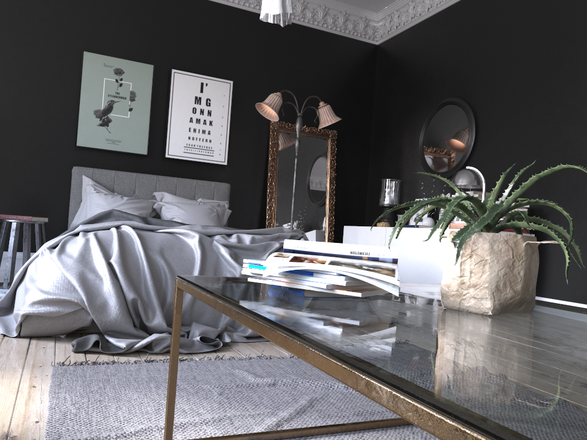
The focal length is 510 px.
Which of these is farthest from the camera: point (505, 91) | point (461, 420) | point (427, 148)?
point (427, 148)

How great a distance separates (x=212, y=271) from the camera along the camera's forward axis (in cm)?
347

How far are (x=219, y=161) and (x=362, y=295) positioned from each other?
5345 millimetres

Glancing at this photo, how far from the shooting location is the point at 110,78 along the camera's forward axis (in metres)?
5.74

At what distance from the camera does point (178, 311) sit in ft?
5.28

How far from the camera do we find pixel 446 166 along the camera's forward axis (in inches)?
227

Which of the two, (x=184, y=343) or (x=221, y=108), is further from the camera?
(x=221, y=108)

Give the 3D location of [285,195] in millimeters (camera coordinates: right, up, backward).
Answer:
(-108, 456, -6608)

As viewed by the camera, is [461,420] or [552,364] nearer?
[461,420]

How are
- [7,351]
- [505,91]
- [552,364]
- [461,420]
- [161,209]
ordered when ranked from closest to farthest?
[461,420] < [552,364] < [7,351] < [505,91] < [161,209]

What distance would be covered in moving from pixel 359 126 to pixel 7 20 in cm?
441

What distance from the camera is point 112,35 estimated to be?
19.0ft

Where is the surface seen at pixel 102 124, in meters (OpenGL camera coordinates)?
(-2.14, 1.19, -5.71)

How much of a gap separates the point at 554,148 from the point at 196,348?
358 cm

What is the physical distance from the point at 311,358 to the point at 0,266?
18.2 ft

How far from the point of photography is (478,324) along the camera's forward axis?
103cm

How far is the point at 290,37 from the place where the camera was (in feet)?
22.0

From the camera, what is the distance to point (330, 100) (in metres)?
6.98

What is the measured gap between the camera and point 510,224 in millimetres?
1219

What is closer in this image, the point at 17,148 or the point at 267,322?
the point at 267,322

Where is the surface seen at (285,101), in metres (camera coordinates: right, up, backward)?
(-0.11, 1.69, -6.70)

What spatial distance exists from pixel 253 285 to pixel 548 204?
2.64 feet

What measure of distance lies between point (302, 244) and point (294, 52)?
582 centimetres
